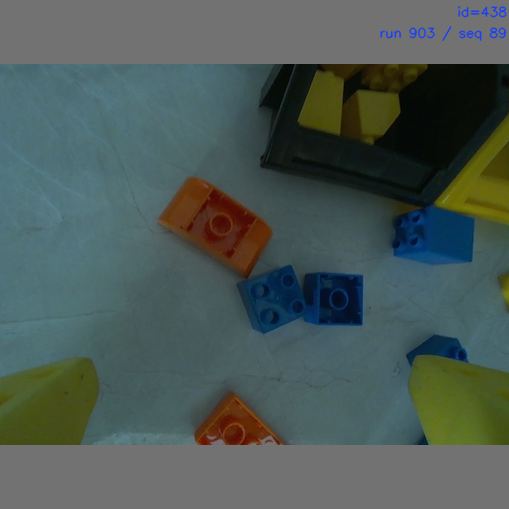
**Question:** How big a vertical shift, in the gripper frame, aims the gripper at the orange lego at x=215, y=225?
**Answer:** 10 millimeters up in the tool frame.

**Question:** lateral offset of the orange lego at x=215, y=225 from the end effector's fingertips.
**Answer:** Roughly 20 millimeters to the left.

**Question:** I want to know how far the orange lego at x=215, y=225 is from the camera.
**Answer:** Its depth is about 177 millimeters.

